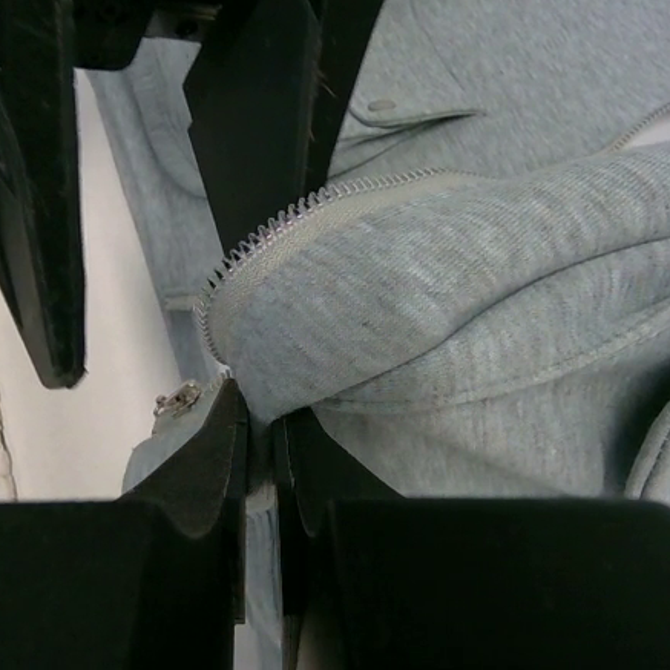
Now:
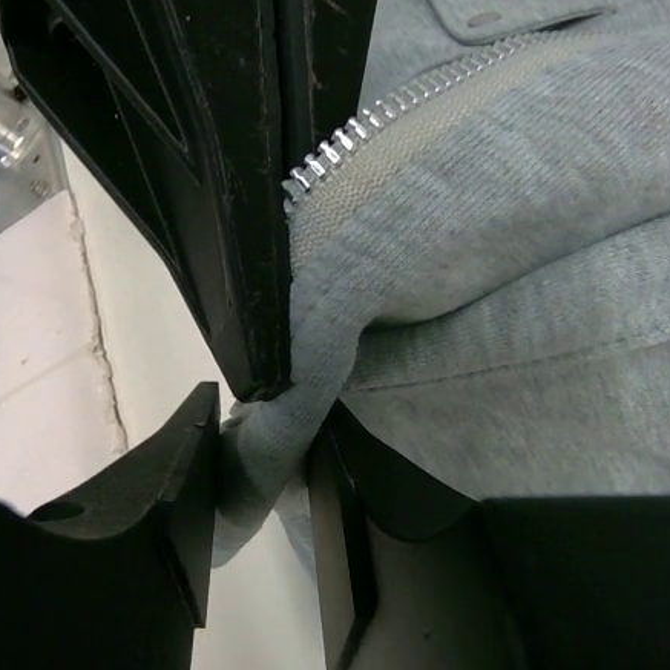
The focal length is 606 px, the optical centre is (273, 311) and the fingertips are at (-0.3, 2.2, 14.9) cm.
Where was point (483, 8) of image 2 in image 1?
[381, 96]
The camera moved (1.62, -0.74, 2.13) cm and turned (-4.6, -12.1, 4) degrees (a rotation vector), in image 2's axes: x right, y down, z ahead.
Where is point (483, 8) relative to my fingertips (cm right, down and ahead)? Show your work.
Same point in image 1: (381, 96)
Lens distortion: small, but the point shifts too little to triangulate reliably
Depth by eye: about 30.6 cm
Right of the camera: about 10.7 cm
Down from the camera: about -15.5 cm
From the fingertips = (right, down, depth) - fingertips = (10.7, -15.5, 30.6) - (-0.3, 2.2, 14.9) = (11.0, -17.7, 15.7) cm
Between the fingers? no
